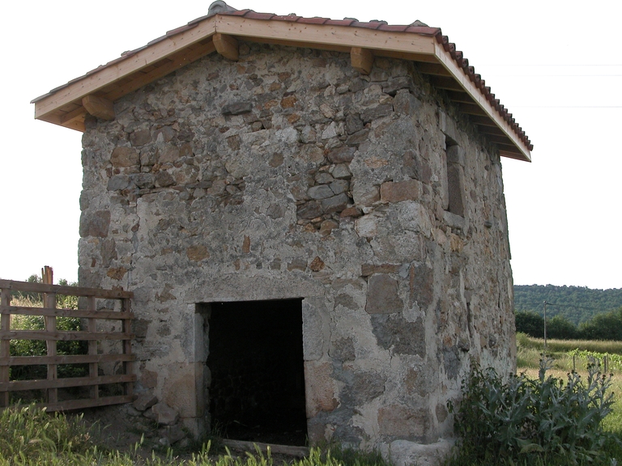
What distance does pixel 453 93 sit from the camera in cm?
697

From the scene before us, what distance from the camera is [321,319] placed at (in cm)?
596

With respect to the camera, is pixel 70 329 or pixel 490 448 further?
pixel 70 329

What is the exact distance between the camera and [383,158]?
5926 millimetres

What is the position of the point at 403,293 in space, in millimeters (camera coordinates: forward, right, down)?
(5672, 818, 532)

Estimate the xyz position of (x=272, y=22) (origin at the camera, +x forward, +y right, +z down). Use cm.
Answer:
(620, -37, -203)

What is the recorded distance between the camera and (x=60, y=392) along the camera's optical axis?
641 cm

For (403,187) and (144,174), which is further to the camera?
(144,174)

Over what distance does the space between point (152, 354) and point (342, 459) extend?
95.3 inches

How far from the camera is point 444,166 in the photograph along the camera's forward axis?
6.68m

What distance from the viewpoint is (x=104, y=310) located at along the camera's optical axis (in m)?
6.95

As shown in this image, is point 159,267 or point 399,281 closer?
point 399,281

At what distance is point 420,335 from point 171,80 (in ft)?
12.8

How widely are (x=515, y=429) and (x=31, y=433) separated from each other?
400 centimetres

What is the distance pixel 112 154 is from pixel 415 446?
4.55 metres

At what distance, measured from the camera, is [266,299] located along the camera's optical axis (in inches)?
247

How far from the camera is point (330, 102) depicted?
6254 millimetres

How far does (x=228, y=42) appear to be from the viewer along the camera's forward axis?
21.7ft

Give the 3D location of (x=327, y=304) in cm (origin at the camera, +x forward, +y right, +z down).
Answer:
(596, 15, 66)

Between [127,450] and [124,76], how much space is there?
3.80 metres

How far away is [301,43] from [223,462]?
12.7ft
